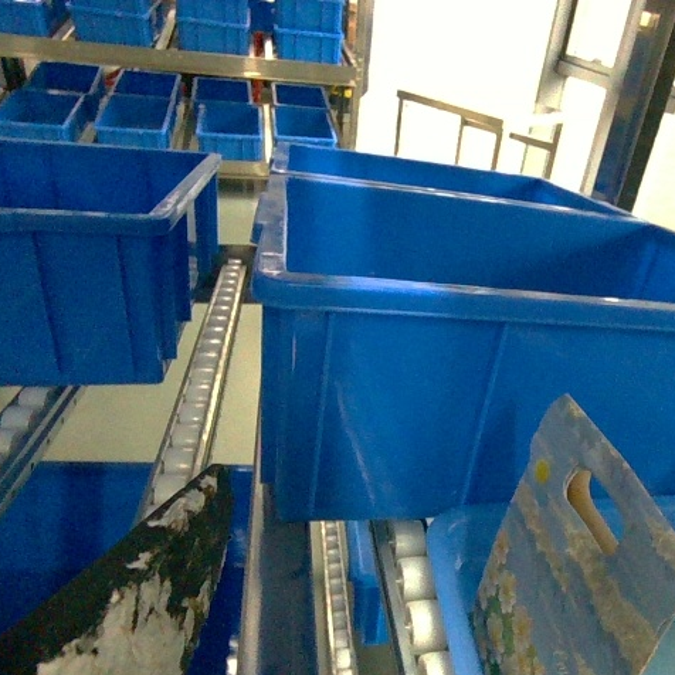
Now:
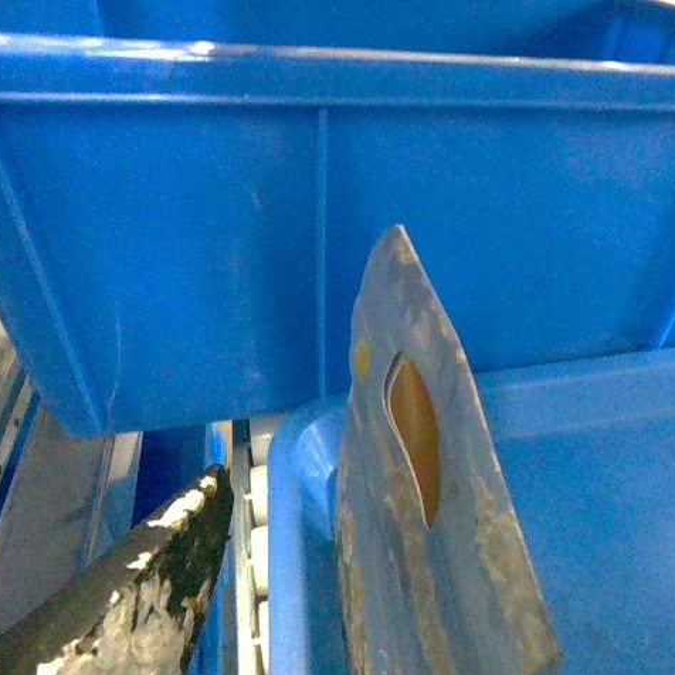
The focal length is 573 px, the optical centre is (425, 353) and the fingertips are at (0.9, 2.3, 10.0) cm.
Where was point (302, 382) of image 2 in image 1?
[450, 495]
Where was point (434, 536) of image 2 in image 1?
[617, 556]
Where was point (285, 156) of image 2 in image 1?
[478, 348]
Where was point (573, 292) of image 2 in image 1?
[636, 449]
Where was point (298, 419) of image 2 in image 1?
[445, 519]
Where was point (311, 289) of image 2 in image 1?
[472, 433]
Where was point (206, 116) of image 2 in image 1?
[441, 324]
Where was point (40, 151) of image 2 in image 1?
[354, 338]
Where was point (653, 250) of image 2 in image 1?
out of view
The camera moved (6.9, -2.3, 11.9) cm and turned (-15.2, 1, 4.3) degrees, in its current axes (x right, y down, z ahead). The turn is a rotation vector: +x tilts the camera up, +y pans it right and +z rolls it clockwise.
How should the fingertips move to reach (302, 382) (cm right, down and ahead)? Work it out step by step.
In image 1: (450, 495)
Lens distortion: small
Corrected for the turn = (450, 495) rotated by (15.2, -1, -4.3) degrees = (444, 338)
Shift in x = 444 - 302 = 142 px
Pixels from centre = 444 - 425 = 19 px
Depth = (focal length * move right - pixels from centre * move ahead) / shift = (573 * 6.9 - 19 * 11.9) / 142 = (3953.7 - 226.1) / 142 = 3727.6 / 142 = 26.3 cm
Right of the camera = (x - centre x) * depth / focal length = (302 - 425) * 26.3 / 573 = -5.6 cm
Down from the camera = (y - centre y) * depth / focal length = (382 - 353) * 26.3 / 573 = 1.3 cm
Offset = (right, down, depth) - fingertips = (-5.6, 1.3, 26.3) - (0.9, 2.3, 10.0) = (-6.5, -1.0, 16.3) cm
Would the fingertips close on that exact spot? no
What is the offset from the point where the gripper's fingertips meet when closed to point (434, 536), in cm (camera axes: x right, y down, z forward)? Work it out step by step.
In image 1: (617, 556)
Lens distortion: small
Corrected for the turn = (617, 556) rotated by (15.2, -1, -4.3) degrees = (605, 382)
Shift in x = 605 - 434 = 171 px
Pixels from centre = 605 - 425 = 180 px
Depth = (focal length * move right - pixels from centre * move ahead) / shift = (573 * 6.9 - 180 * 11.9) / 171 = (3953.7 - 2142) / 171 = 1811.7 / 171 = 10.6 cm
Right of the camera = (x - centre x) * depth / focal length = (434 - 425) * 10.6 / 573 = 0.2 cm
Down from the camera = (y - centre y) * depth / focal length = (536 - 353) * 10.6 / 573 = 3.4 cm
Offset = (right, down, depth) - fingertips = (0.2, 3.4, 10.6) - (0.9, 2.3, 10.0) = (-0.7, 1.1, 0.6) cm
Would the fingertips close on that exact spot? maybe
